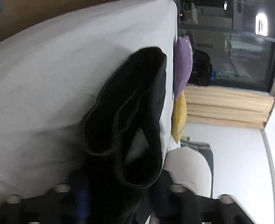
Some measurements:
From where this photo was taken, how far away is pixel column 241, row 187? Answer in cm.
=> Approximately 240 cm.
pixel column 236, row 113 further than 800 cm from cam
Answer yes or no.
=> No.
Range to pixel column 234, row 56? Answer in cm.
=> Approximately 296 cm.
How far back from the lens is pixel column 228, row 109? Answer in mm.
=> Approximately 3407 mm.
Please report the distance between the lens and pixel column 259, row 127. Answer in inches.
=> Approximately 131 in.
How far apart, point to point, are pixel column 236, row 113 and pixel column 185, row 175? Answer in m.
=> Approximately 3.04 m.
